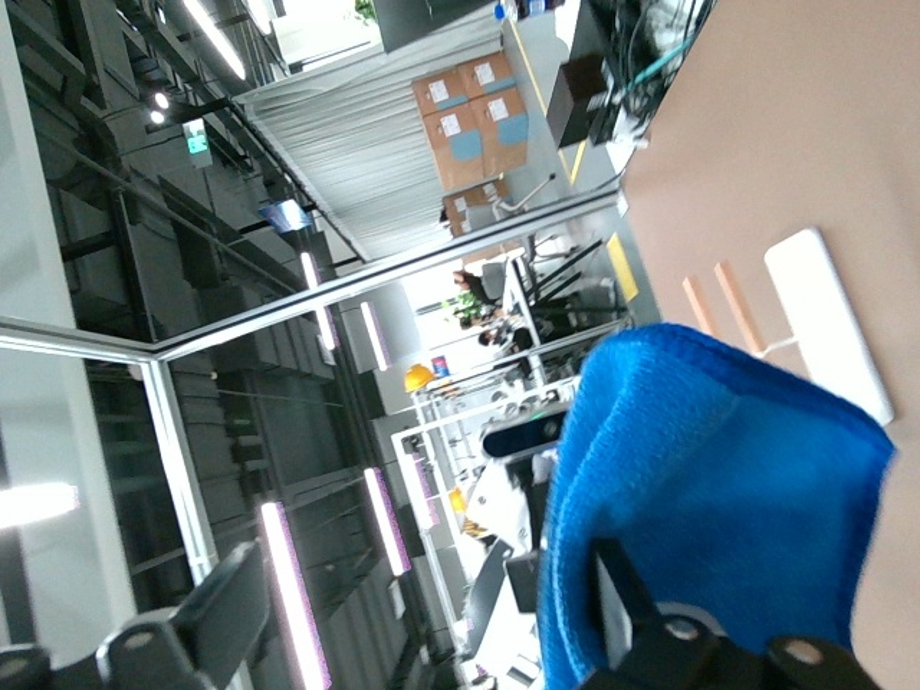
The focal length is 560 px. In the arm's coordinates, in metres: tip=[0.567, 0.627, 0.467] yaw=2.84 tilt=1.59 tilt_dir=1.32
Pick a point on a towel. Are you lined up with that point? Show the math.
Towel: pixel (718, 490)
Where the gripper would land if lowered vertically: (550, 512)
Gap right in the picture ≈ 0.001 m
Gap up in the picture ≈ 0.015 m
Picture right, in the arm's axes = (cos(yaw), sin(yaw)) = (cos(2.84), sin(2.84)) = (-0.955, 0.297)
Picture up, in the arm's axes = (-sin(yaw), cos(yaw)) = (-0.297, -0.955)
Move = gap right × picture right + gap up × picture up = 0.001 × (-0.955, 0.297) + 0.015 × (-0.297, -0.955) = (-0.005, -0.014) m
Goal = tip + move = (0.567, 0.627) + (-0.005, -0.014) = (0.562, 0.613) m
Length of the move = √((-0.005)² + (-0.014)²) = 0.015 m
Lined up (within 0.02 m)? 0.015 < 0.02, so yes
